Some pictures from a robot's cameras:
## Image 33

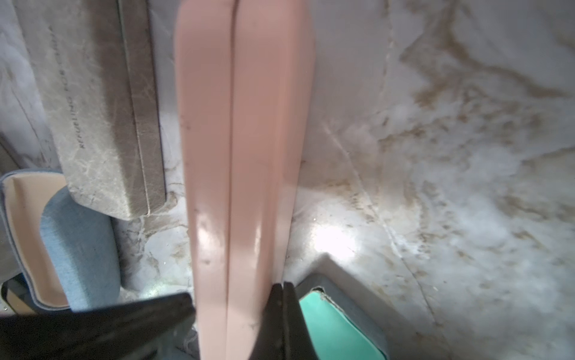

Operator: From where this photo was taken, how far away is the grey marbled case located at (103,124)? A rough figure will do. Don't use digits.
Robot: Five inches
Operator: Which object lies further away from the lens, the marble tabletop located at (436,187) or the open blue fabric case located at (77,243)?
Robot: The open blue fabric case
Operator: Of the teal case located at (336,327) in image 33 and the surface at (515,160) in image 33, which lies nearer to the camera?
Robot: The surface at (515,160) in image 33
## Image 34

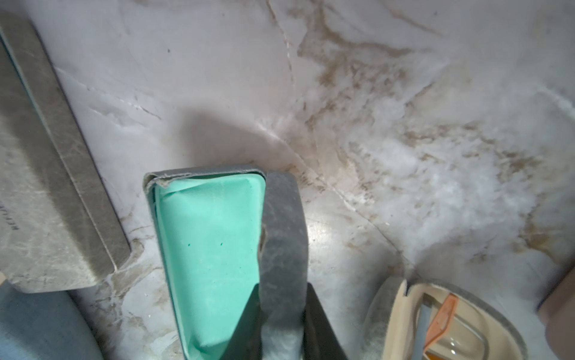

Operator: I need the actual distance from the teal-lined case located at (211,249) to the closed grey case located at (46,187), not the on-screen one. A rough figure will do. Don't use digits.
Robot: Four inches
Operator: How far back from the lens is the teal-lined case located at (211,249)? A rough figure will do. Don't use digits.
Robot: Five inches
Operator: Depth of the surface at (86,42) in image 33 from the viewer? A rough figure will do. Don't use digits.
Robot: Four inches
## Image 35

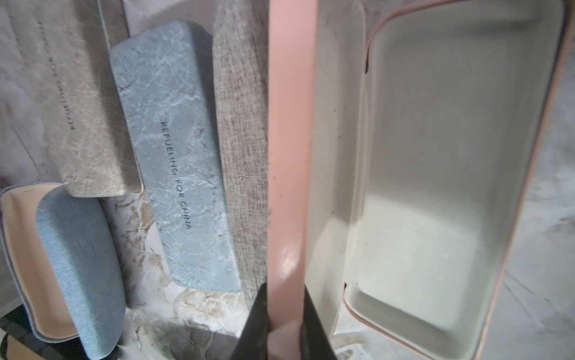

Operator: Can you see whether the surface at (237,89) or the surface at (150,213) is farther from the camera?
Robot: The surface at (150,213)
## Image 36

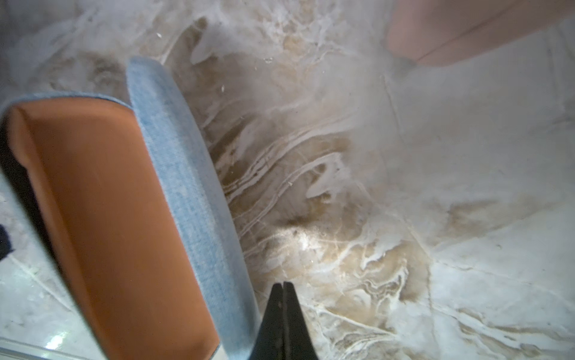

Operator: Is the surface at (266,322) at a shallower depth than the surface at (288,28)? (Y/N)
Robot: Y
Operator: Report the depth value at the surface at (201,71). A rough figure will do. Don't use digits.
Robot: Four inches
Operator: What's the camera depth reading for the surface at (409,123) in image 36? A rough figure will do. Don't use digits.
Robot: Four inches
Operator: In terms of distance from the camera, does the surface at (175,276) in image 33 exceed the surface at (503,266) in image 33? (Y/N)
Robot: Y
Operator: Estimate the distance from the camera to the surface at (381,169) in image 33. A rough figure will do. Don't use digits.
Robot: Four inches
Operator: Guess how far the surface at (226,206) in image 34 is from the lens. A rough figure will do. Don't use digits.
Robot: Five inches
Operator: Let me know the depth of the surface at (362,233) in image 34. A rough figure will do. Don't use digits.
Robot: Six inches
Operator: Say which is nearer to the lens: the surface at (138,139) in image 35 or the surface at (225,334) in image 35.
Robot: The surface at (138,139) in image 35
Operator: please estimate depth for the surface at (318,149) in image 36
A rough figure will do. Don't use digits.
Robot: Five inches
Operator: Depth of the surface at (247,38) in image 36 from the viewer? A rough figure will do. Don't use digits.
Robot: Four inches
